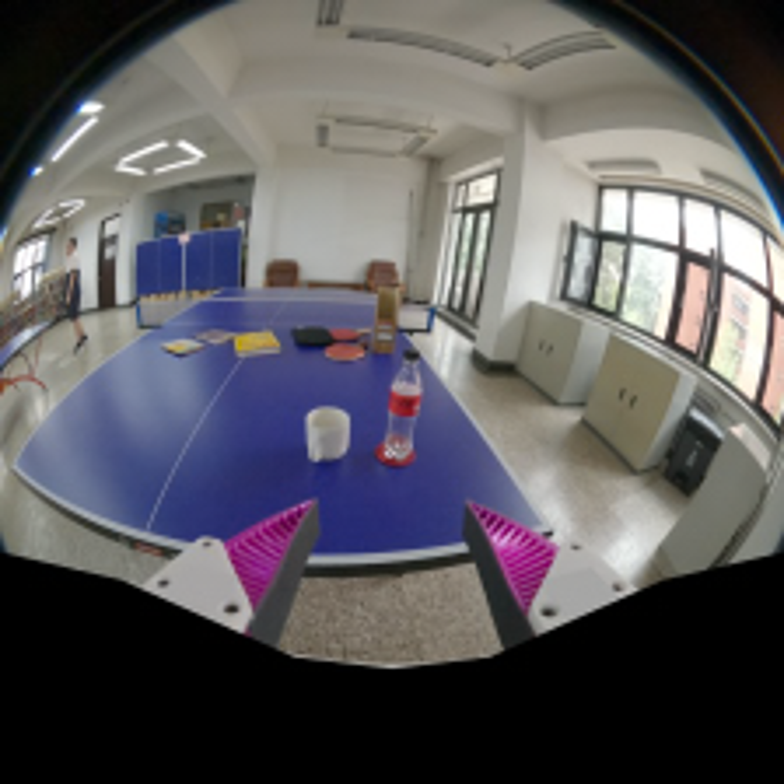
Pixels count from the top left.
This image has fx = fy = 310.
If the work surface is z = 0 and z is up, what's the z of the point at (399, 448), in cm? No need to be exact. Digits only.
3

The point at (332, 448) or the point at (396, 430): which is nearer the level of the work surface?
point at (332, 448)

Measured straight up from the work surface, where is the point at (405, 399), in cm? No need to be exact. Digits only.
15

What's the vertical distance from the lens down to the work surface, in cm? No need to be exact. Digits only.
42

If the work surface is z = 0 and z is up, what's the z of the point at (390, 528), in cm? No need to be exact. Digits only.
0

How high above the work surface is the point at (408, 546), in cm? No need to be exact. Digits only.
0

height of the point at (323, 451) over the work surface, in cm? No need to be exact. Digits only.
3

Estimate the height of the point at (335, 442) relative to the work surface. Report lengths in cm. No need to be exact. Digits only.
5

